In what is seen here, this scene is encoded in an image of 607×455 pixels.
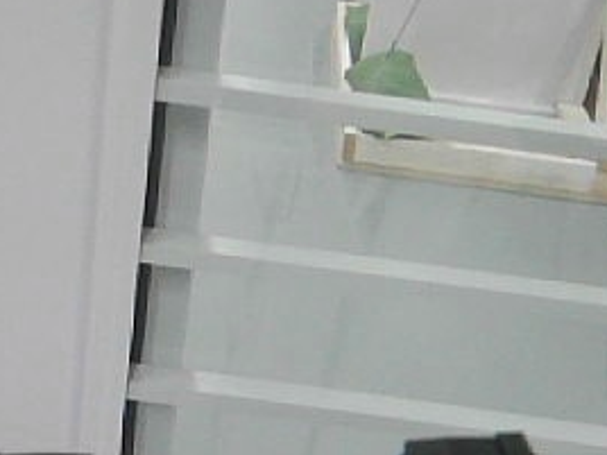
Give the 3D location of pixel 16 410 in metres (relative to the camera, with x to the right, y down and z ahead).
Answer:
(-0.109, 0.070, 0.422)

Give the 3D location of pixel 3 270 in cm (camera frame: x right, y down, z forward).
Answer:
(-11.6, 1.7, 42.6)

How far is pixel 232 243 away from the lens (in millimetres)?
430

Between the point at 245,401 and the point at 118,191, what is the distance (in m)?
0.11

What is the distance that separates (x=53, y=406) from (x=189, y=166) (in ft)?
0.36

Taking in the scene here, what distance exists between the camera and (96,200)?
15.98 inches

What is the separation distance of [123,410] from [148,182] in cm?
9.7

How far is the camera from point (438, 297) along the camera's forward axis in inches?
17.89

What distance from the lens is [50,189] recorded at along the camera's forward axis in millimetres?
414

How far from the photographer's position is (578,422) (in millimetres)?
420

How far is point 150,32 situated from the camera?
0.38m

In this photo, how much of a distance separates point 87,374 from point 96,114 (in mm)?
96

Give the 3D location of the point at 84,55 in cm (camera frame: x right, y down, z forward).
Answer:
(-7.7, -6.1, 39.1)

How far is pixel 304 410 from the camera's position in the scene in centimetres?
44.1

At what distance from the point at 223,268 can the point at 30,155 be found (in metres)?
0.08

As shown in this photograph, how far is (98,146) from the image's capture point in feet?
1.32

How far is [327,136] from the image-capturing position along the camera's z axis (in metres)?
0.45
